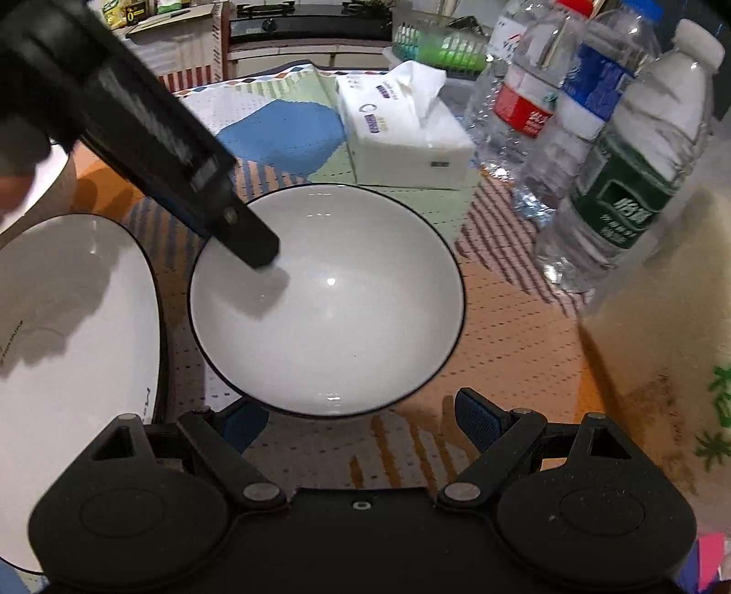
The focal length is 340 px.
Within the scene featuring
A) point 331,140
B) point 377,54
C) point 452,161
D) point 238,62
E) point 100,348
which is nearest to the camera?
point 100,348

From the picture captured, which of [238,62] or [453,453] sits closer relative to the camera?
[453,453]

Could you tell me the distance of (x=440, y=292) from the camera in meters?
0.145

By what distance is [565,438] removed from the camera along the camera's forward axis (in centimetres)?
8.0

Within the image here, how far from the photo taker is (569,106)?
17.8 centimetres

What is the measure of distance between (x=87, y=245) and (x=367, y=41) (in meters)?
1.223

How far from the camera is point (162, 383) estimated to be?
11.8 cm

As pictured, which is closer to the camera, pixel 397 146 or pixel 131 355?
pixel 131 355

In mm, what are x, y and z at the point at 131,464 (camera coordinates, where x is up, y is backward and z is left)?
(-32, -55, 49)

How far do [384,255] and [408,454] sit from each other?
10.0 cm

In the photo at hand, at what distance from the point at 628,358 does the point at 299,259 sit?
20.5 centimetres

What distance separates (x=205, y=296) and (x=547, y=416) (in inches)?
7.78

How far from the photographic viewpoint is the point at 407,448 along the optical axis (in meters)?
0.164

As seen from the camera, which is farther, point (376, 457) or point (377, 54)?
point (377, 54)

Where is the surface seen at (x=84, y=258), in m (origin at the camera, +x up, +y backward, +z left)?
(0.037, -0.159, 0.175)

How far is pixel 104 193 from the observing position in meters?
0.231

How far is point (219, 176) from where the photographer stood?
0.091 m

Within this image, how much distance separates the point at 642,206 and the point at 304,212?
20.3 centimetres

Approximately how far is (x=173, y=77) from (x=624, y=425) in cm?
129.5

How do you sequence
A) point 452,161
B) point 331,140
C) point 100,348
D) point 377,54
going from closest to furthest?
1. point 100,348
2. point 452,161
3. point 331,140
4. point 377,54

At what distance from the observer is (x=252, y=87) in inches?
13.68

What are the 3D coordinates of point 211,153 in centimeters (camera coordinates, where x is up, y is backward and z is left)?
(4.8, -8.4, 4.4)

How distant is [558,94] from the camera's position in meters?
0.191
